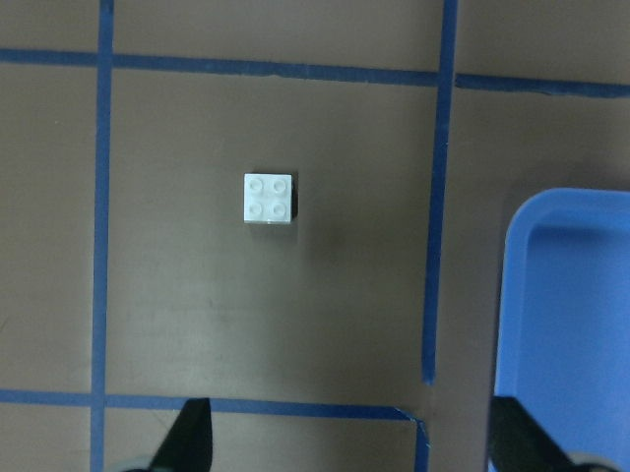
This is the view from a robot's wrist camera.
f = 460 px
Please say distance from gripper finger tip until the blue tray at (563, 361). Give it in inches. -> 9.6
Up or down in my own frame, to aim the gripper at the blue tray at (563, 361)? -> down
